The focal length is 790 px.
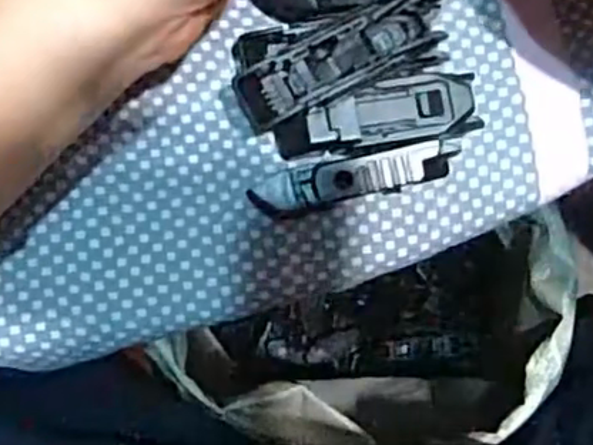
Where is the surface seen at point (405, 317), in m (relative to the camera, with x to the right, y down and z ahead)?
(0.103, 0.089, 0.746)

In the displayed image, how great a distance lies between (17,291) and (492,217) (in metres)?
0.156

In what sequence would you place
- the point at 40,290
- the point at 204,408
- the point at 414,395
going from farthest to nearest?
1. the point at 414,395
2. the point at 204,408
3. the point at 40,290

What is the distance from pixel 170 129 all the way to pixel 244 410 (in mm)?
290

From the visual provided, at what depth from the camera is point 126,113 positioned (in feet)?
0.864

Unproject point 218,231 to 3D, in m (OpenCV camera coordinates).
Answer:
(-0.025, 0.003, 0.261)

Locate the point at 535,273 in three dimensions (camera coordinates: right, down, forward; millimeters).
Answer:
(158, 34, 517)

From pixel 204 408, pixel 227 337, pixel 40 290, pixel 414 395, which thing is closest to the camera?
pixel 40 290

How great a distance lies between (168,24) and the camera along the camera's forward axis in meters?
0.194

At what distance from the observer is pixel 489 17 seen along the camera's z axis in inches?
10.46

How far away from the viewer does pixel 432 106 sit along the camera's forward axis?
0.252m

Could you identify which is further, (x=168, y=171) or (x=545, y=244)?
(x=545, y=244)

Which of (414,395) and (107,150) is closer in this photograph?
(107,150)

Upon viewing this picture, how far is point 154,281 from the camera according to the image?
0.856 ft

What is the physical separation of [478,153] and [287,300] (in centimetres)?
8.1

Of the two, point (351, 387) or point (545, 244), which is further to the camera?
point (351, 387)

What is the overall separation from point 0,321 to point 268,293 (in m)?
0.085

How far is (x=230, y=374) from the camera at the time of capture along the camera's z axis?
2.413 feet

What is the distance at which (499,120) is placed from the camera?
0.263m

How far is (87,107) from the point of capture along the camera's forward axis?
0.683ft

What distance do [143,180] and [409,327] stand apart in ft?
1.700

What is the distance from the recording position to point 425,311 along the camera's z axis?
742 mm
